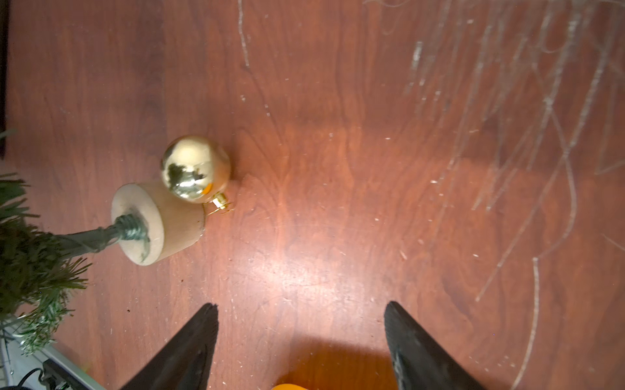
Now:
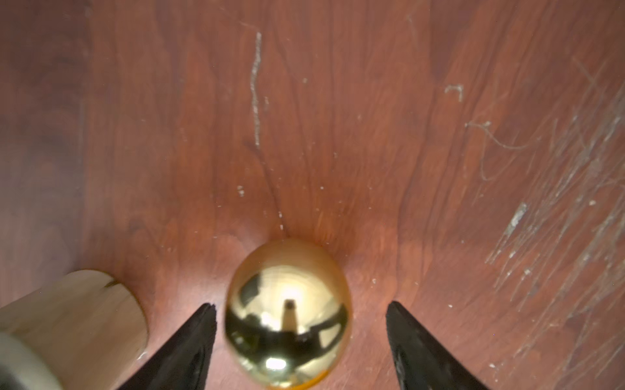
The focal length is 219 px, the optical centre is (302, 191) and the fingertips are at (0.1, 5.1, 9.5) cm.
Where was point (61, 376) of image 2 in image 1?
[158, 206]
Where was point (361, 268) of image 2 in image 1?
[320, 128]
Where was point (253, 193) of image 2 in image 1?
[249, 97]
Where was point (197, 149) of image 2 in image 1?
[217, 80]
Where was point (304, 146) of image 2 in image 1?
[272, 56]
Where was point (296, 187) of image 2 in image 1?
[272, 84]
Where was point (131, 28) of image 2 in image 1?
[181, 25]
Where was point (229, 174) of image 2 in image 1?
[235, 89]
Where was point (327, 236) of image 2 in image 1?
[295, 111]
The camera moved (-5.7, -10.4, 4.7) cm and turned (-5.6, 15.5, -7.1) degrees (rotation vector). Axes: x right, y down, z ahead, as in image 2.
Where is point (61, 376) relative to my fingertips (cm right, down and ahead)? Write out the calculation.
In image 1: (158, 206)
Lens distortion: small
Corrected for the turn = (158, 206) rotated by (5.6, -15.5, 7.1) degrees = (52, 158)
Shift in y = 158 - 376 = -218 px
Pixels from centre = 158 - 191 = -33 px
Depth = (focal length * move down - pixels from centre * move ahead) / shift = (219 * (-10.4) - (-33) * 4.7) / (-218) = (-2277.6 - (-155.1)) / (-218) = -2122.5 / (-218) = 9.7 cm
Right of the camera ≈ -10.7 cm
Down from the camera ≈ 7.7 cm
From the fingertips = (right, down, depth) - fingertips = (-10.7, 7.7, 9.7) - (0.1, 5.1, 9.5) = (-10.8, 2.6, 0.2) cm
Between the fingers? no
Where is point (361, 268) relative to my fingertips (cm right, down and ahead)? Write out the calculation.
In image 1: (320, 128)
Lens distortion: small
Corrected for the turn = (320, 128) rotated by (5.6, -15.5, 7.1) degrees = (269, 102)
Shift in y = 102 - 268 = -166 px
Pixels from centre = 102 - 191 = -89 px
Depth = (focal length * move down - pixels from centre * move ahead) / shift = (219 * (-10.4) - (-89) * 4.7) / (-166) = (-2277.6 - (-418.3)) / (-166) = -1859.3 / (-166) = 11.2 cm
Right of the camera ≈ 3.0 cm
Down from the camera ≈ 3.7 cm
From the fingertips = (right, down, depth) - fingertips = (3.0, 3.7, 11.2) - (0.1, 5.1, 9.5) = (2.9, -1.4, 1.7) cm
Between the fingers? no
